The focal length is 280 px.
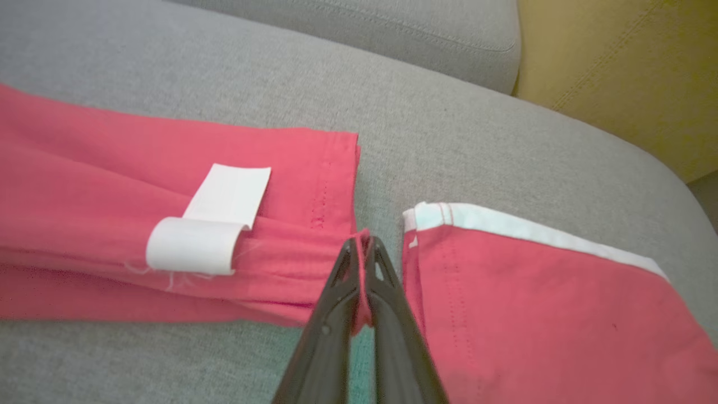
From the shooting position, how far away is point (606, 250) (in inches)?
5.55

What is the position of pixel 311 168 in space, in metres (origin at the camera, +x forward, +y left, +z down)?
(0.137, 0.024, -0.027)

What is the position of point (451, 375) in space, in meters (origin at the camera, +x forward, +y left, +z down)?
(0.102, -0.034, 0.056)

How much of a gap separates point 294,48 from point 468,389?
0.857ft

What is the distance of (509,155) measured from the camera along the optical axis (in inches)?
8.24

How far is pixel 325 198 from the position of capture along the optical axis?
126 mm

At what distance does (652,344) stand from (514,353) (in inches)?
3.02

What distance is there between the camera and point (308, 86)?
200mm

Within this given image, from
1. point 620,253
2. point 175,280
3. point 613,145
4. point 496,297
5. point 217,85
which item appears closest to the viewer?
point 175,280

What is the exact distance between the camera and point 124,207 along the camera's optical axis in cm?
10.5

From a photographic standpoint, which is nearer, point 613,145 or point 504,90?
point 613,145

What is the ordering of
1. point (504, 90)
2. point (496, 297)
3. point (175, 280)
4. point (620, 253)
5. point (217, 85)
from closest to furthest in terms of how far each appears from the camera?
1. point (175, 280)
2. point (496, 297)
3. point (620, 253)
4. point (217, 85)
5. point (504, 90)

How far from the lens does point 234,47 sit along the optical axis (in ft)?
0.690

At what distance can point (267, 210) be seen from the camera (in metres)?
0.121

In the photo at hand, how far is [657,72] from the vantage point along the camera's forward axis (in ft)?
0.902

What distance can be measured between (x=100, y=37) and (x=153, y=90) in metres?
0.080

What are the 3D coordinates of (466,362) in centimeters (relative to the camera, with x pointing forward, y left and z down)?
(10.5, -4.0, 5.3)

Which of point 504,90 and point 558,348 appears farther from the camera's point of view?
point 504,90

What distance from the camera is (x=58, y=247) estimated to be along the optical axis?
3.58 inches

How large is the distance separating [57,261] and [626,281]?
0.799 feet

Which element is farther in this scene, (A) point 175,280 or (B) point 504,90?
(B) point 504,90

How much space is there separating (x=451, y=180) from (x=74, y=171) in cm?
19.0

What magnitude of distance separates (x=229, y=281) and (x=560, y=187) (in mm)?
228
